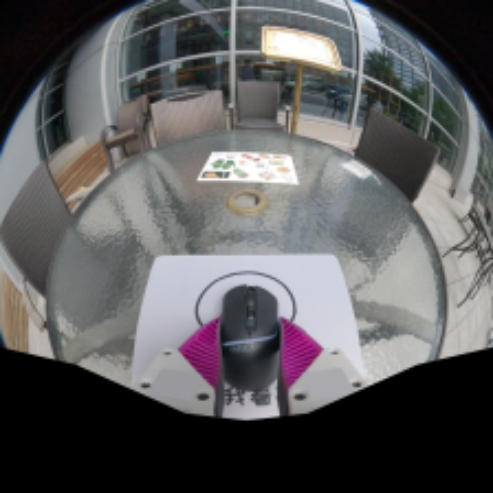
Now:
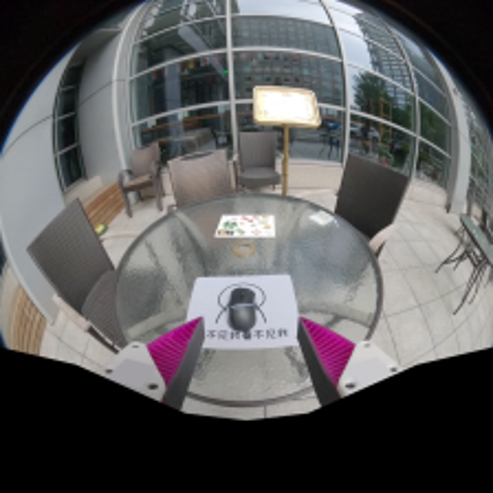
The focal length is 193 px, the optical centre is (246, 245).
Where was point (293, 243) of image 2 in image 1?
[329, 197]
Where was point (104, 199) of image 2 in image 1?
[87, 158]
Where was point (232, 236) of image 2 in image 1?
[226, 180]
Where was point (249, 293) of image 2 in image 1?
[266, 301]
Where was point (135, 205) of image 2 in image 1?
[119, 162]
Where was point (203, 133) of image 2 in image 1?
[197, 83]
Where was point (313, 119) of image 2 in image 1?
[333, 63]
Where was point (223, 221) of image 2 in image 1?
[213, 159]
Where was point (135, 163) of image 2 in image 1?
[120, 119]
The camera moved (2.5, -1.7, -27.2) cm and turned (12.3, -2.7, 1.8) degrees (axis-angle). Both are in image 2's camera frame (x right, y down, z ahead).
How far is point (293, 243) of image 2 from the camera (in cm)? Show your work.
In image 1: (329, 197)
Lens distortion: too large to triangulate
Depth by eye ≈ 63.8 cm
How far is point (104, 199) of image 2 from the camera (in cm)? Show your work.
In image 1: (87, 158)
Lens distortion: too large to triangulate
Depth by eye ≈ 237.4 cm
